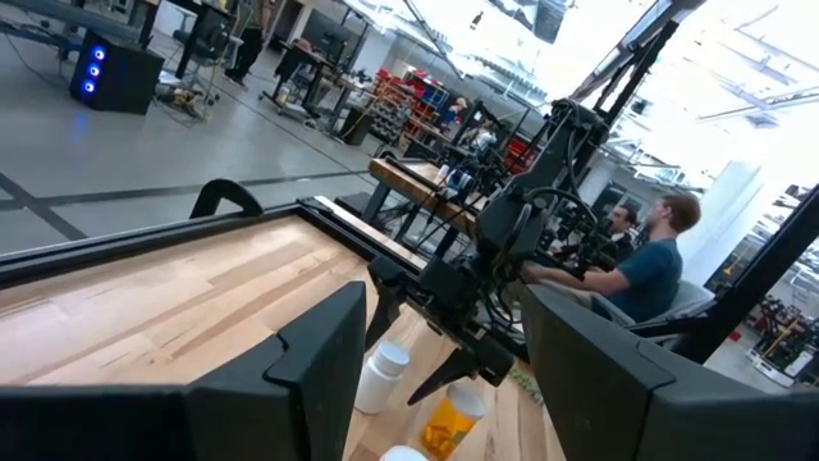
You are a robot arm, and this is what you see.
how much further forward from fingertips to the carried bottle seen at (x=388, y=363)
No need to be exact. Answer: 10 inches or so.
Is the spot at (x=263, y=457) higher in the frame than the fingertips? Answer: No.
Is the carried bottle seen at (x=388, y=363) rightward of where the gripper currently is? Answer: no
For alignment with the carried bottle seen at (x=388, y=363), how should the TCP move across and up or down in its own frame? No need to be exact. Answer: You'd move 1 inch left and 8 inches down.
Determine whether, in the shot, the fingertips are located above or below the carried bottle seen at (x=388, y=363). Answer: The fingertips appear above the carried bottle seen at (x=388, y=363) in the shot.
